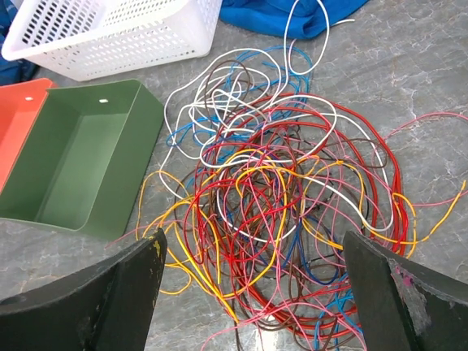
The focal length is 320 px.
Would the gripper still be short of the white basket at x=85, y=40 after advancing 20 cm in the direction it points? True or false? true
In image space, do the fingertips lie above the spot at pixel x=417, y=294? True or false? true
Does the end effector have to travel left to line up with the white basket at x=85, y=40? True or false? true
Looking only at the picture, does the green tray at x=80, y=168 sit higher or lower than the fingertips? higher
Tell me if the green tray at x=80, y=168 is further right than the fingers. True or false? false
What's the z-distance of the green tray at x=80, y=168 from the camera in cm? 47.3 cm
